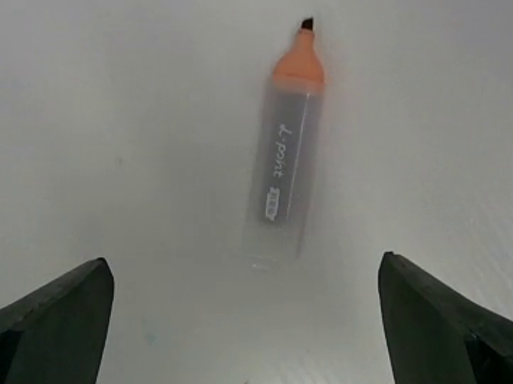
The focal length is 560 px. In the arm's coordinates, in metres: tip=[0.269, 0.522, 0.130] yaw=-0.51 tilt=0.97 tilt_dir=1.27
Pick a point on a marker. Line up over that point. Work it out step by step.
Marker: pixel (282, 182)
Going straight down, the gripper lands at: (315, 253)
Gap right in the picture ~ -0.011 m
Gap up in the picture ~ 0.029 m
Picture right, in the arm's axes = (cos(yaw), sin(yaw)) = (cos(-0.51), sin(-0.51)) = (0.873, -0.488)
Picture up, in the arm's axes = (-sin(yaw), cos(yaw)) = (0.488, 0.873)
Move = gap right * picture right + gap up * picture up = -0.011 * (0.873, -0.488) + 0.029 * (0.488, 0.873) = (0.005, 0.031) m
Target = tip + move = (0.269, 0.522) + (0.005, 0.031) = (0.274, 0.553) m
Distance to move = sqrt(0.005**2 + 0.031**2) = 0.031 m
Lined up already (within 0.02 m)? 0.031 >= 0.02, so no
